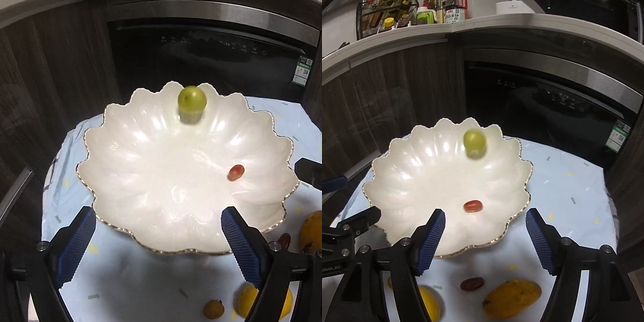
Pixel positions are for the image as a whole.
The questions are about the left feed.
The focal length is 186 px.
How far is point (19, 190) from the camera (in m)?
0.348
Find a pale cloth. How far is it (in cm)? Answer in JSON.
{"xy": [130, 292], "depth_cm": 16.7}
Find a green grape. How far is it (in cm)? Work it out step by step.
Location: (191, 99)
Endpoints: (177, 99), (206, 99)
Apparent size = 206 - 177 = 29 px
True size ≈ 4.7 cm
Distance = focal length × true size / apparent size = 186 × 4.7 / 29 = 30.1 cm
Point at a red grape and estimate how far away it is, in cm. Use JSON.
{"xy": [236, 171], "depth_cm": 24.3}
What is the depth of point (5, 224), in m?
0.309
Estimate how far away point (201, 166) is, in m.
0.270
